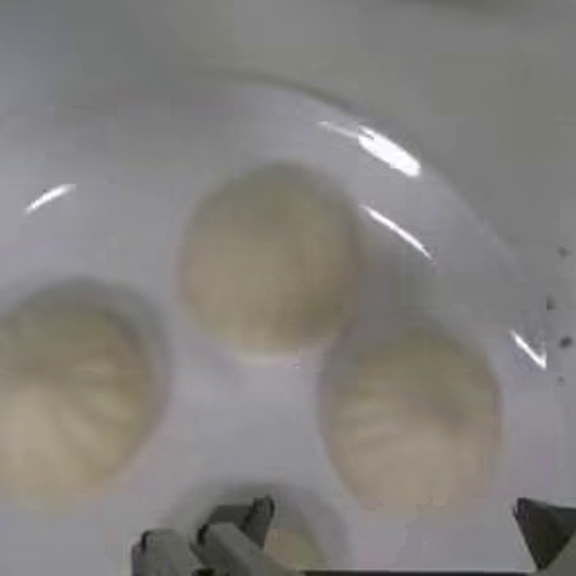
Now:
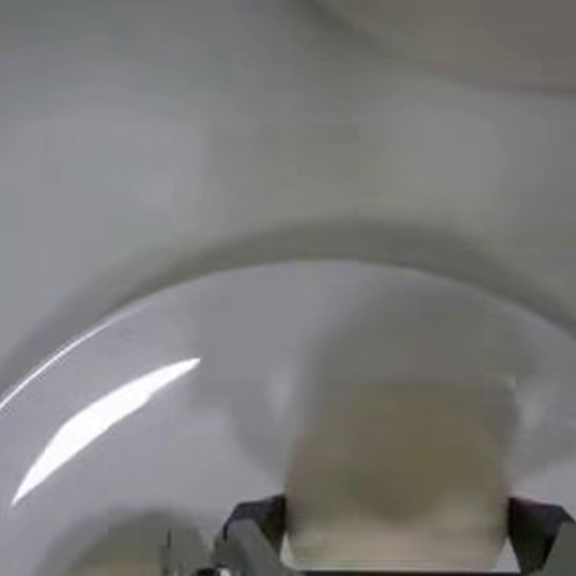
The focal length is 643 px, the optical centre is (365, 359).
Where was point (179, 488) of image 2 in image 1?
[102, 262]
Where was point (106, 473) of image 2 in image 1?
[39, 243]
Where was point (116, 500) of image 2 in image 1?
[46, 268]
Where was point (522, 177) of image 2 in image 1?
[385, 53]
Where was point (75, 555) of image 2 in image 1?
[6, 311]
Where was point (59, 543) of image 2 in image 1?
out of view
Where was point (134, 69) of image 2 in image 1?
out of view
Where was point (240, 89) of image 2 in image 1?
out of view
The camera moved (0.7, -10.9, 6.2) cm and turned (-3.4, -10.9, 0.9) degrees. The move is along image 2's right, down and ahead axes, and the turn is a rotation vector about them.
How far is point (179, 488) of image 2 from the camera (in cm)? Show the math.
Same point in image 1: (102, 262)
Lens distortion: small
Without the rotation = (102, 262) rotated by (3.4, 10.9, -0.9) degrees = (232, 232)
Parallax in y = 232 - 488 = -256 px
Pixels from centre = 232 - 359 = -127 px
Depth = (focal length × move down - pixels from centre × move ahead) / parallax = (643 × (-10.9) - (-127) × 6.2) / (-256) = (-7008.7 - (-787.4)) / (-256) = -6221.3 / (-256) = 24.3 cm
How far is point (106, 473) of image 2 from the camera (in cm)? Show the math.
Same point in image 1: (39, 243)
Lens distortion: small
Without the rotation = (39, 243) rotated by (3.4, 10.9, -0.9) degrees = (176, 217)
Parallax in y = 217 - 473 = -256 px
Pixels from centre = 217 - 359 = -142 px
Depth = (focal length × move down - pixels from centre × move ahead) / parallax = (643 × (-10.9) - (-142) × 6.2) / (-256) = (-7008.7 - (-880.4)) / (-256) = -6128.3 / (-256) = 23.9 cm
